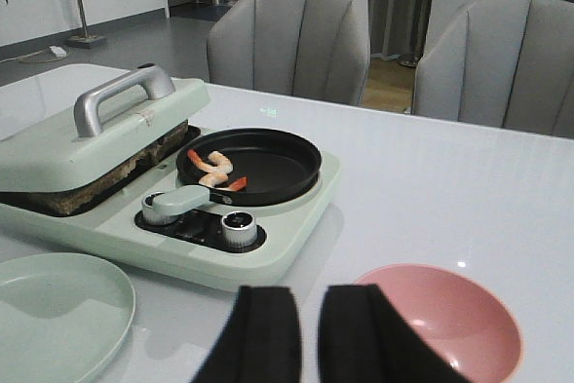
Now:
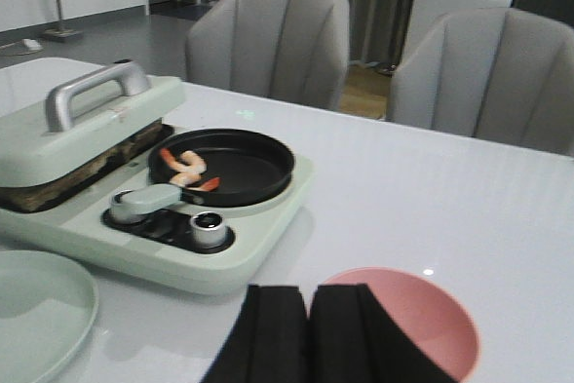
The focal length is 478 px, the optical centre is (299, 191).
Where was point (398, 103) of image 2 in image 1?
[422, 96]
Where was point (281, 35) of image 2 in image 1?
[301, 32]
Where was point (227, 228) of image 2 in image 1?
[257, 227]
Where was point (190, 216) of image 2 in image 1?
[220, 216]
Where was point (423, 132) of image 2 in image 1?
[450, 124]
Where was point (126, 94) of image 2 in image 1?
[151, 97]
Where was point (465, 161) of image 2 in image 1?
[494, 152]
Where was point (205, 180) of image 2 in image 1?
[232, 180]
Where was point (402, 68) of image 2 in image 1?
[426, 60]
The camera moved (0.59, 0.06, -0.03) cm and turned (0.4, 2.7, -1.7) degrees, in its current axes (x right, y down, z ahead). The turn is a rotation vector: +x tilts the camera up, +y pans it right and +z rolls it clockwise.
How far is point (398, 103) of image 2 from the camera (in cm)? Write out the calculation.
In image 1: (422, 96)
Lens distortion: small
Corrected for the turn = (422, 96) rotated by (-0.4, -2.7, 1.7) degrees = (401, 104)
Disparity in x = 401 - 398 = 3 px, too small to triangulate
Estimated depth ~ 121.7 cm
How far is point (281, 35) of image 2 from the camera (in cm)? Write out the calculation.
In image 1: (301, 32)
Lens distortion: small
Corrected for the turn = (301, 32) rotated by (-0.4, -2.7, 1.7) degrees = (283, 35)
Disparity in x = 283 - 281 = 2 px, too small to triangulate
Estimated depth ~ 139.4 cm
